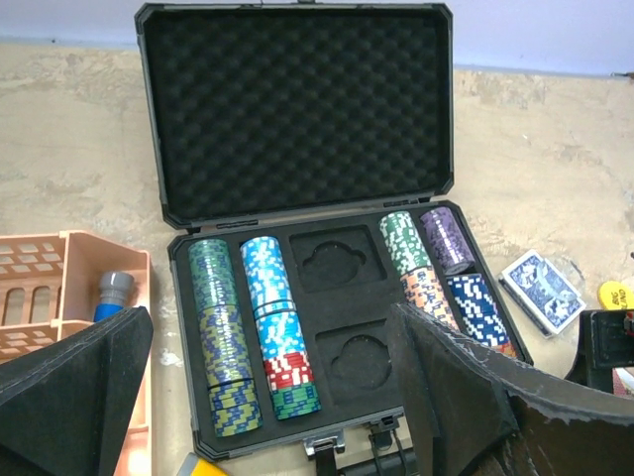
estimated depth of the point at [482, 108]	687 millimetres
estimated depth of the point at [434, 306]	418 millimetres
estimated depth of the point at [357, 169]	489 millimetres
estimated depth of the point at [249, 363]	366 millimetres
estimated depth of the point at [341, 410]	369 millimetres
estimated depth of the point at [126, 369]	122 millimetres
